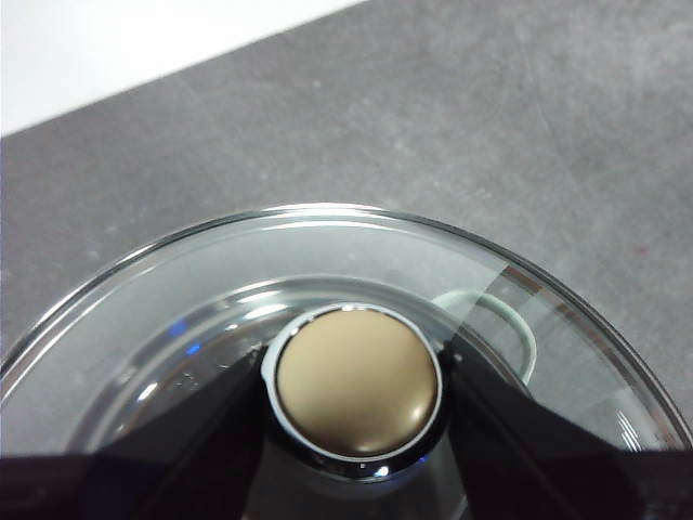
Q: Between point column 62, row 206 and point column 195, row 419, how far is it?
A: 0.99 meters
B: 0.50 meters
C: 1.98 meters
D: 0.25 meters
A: B
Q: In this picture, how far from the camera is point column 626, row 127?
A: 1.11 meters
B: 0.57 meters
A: B
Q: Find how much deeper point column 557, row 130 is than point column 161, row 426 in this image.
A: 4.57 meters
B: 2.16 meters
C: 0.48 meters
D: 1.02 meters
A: C
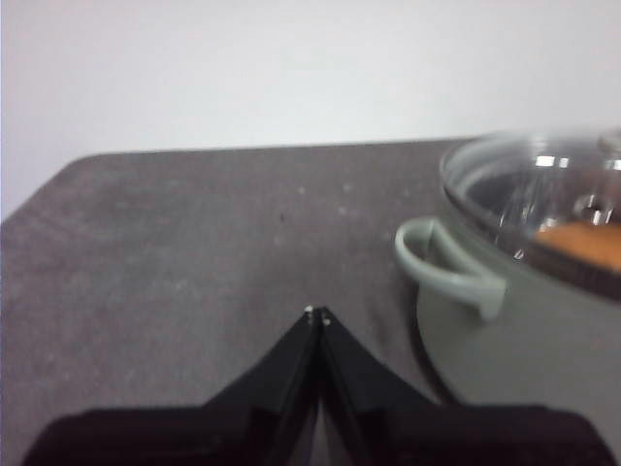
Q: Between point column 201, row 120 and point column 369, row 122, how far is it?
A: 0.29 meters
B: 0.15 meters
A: A
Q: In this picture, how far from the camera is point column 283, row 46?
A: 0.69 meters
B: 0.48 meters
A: A
